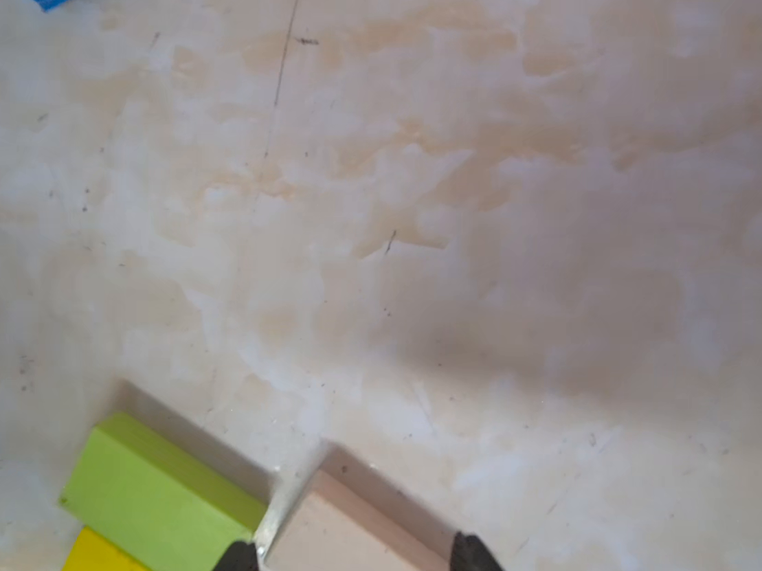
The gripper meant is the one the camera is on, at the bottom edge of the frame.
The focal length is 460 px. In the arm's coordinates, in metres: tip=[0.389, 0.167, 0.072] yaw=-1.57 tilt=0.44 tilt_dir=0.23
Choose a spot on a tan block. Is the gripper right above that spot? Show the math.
Tan block: at (343, 555)
Going straight down, the gripper lands at: (373, 458)
Gap right in the picture ≈ -0.008 m
Gap up in the picture ≈ -0.024 m
Picture right, in the arm's axes = (cos(yaw), sin(yaw)) = (cos(-1.57), sin(-1.57)) = (0.001, -1.000)
Picture up, in the arm's axes = (-sin(yaw), cos(yaw)) = (1.000, 0.001)
Move = gap right × picture right + gap up × picture up = -0.008 × (0.001, -1.000) + (-0.024) × (1.000, 0.001) = (-0.024, 0.008) m
Target = tip + move = (0.389, 0.167) + (-0.024, 0.008) = (0.365, 0.175) m
Length of the move = √((-0.024)² + 0.008²) = 0.025 m
Lined up (within 0.02 m)? 0.025 ≥ 0.02, so no
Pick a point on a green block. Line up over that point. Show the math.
Green block: at (141, 493)
Going straight down, the gripper lands at: (373, 458)
Gap right in the picture ≈ -0.073 m
Gap up in the picture ≈ -0.008 m
Picture right, in the arm's axes = (cos(yaw), sin(yaw)) = (cos(-1.57), sin(-1.57)) = (0.001, -1.000)
Picture up, in the arm's axes = (-sin(yaw), cos(yaw)) = (1.000, 0.001)
Move = gap right × picture right + gap up × picture up = -0.073 × (0.001, -1.000) + (-0.008) × (1.000, 0.001) = (-0.008, 0.073) m
Target = tip + move = (0.389, 0.167) + (-0.008, 0.073) = (0.381, 0.240) m
Length of the move = √((-0.008)² + 0.073²) = 0.073 m
Lined up before moving (within 0.02 m)? 0.073 ≥ 0.02, so no
